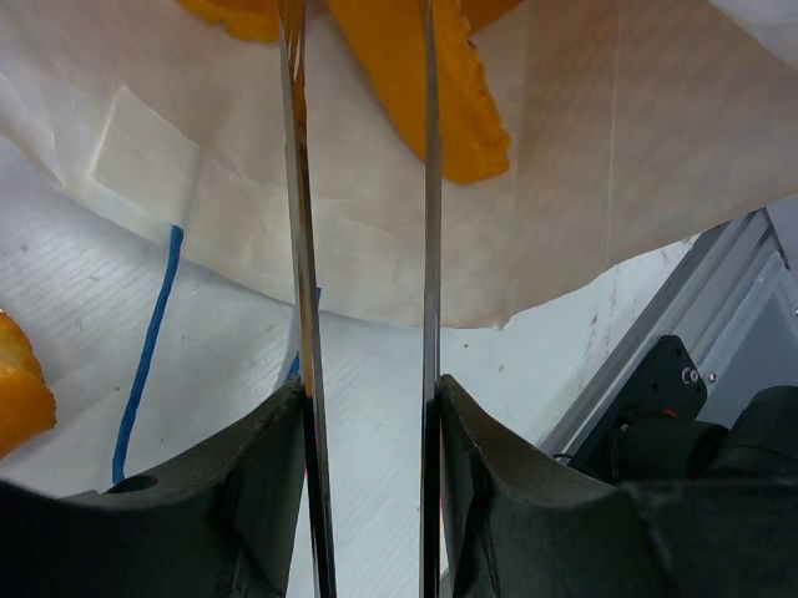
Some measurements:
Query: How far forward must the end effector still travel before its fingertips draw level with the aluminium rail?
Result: 0.211 m
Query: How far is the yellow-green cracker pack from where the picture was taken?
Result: no yellow-green cracker pack visible
